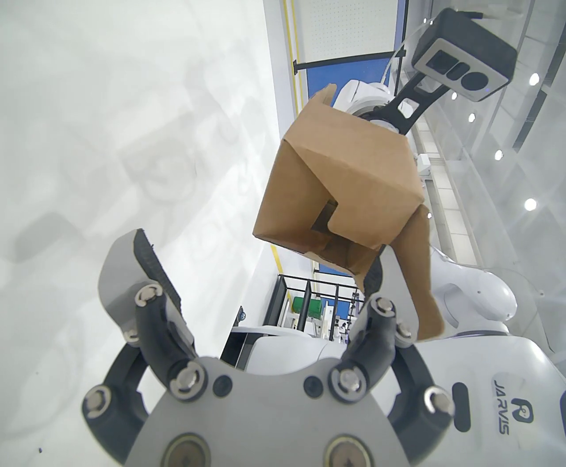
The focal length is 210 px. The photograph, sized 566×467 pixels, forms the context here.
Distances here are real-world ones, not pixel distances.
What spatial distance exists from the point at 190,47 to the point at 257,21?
22.8 cm

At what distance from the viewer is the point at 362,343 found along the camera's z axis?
0.07 m

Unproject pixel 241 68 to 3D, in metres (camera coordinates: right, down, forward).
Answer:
(-0.048, -0.275, 0.334)

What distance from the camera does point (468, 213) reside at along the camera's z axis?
173.15 inches

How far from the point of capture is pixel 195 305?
0.30 m

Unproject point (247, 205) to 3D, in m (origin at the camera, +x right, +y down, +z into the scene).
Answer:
(-0.046, -0.064, 0.429)

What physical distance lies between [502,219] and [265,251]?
15.016ft

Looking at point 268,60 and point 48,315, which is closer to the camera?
point 48,315

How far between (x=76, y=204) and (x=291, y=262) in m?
3.02

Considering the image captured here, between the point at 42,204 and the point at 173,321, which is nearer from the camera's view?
the point at 173,321

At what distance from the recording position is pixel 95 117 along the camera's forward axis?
0.15 meters

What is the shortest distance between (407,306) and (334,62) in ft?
9.79

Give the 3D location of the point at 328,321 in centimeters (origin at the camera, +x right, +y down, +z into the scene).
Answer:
(76.1, 111.4, 277.3)

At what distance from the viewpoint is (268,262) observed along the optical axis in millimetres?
2289

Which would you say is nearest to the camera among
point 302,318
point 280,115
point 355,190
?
point 355,190

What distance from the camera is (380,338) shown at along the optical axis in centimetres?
7.2

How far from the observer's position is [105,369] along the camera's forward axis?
176 millimetres

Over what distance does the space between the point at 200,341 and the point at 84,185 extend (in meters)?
0.27

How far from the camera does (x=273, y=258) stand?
2.44 m

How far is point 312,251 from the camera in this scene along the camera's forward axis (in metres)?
0.16

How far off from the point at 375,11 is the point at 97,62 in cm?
288.6

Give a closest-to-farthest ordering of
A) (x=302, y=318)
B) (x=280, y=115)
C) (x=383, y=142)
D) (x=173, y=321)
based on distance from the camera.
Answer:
(x=173, y=321) < (x=383, y=142) < (x=280, y=115) < (x=302, y=318)

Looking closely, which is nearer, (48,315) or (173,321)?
(173,321)
